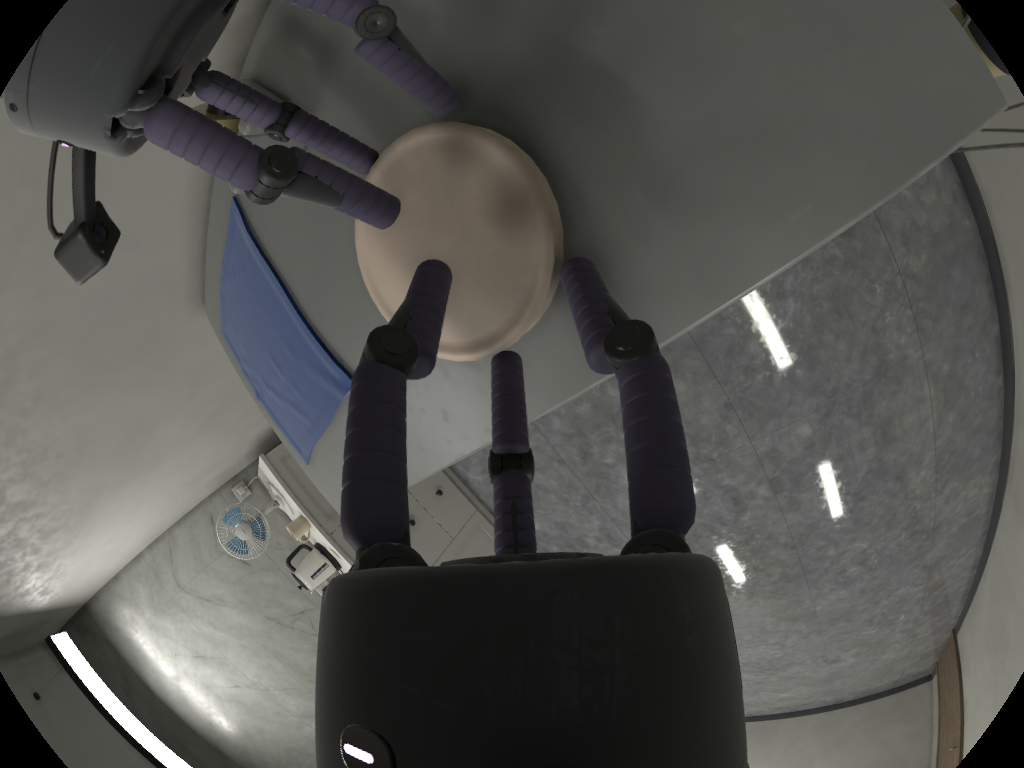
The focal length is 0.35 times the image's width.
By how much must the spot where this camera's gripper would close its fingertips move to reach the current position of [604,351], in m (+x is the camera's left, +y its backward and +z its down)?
(-0.025, 0.041, 0.014)

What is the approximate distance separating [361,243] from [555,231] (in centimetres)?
10.3

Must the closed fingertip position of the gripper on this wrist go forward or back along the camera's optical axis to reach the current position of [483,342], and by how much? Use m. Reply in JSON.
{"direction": "forward", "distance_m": 0.025}

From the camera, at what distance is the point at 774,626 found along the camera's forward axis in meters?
1.375

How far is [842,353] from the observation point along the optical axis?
2.519ft

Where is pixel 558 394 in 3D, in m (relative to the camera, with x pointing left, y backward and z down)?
(-0.026, -0.193, 0.006)

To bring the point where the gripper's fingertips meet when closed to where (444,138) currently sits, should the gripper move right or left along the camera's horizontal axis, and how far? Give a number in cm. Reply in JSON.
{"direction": "left", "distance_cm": 2.5}

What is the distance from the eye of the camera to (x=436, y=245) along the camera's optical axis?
141mm

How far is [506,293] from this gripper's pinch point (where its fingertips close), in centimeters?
1.6

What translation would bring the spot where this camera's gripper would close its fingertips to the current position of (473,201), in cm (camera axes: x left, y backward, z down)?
(1.3, 0.5, -4.8)

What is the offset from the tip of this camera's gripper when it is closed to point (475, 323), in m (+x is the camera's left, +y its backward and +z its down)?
(0.014, -0.022, -0.004)

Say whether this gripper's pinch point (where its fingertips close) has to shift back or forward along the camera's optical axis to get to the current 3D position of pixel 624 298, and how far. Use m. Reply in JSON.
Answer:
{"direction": "forward", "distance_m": 0.023}

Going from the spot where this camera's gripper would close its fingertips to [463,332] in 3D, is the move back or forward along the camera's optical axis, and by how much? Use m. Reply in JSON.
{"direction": "forward", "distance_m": 0.028}

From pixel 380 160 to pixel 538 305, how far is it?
0.328 ft

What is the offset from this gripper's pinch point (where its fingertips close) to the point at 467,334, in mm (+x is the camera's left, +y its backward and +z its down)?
(18, -27, 0)

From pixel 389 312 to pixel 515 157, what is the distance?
101mm

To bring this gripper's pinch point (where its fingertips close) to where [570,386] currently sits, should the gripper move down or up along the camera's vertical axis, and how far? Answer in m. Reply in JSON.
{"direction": "down", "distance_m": 0.024}

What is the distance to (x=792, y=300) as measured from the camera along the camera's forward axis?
0.801m

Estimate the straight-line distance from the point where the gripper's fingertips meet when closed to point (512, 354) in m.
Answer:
0.026

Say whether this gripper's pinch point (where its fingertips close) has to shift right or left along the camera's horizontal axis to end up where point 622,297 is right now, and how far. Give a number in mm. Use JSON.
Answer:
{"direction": "right", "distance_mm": 52}
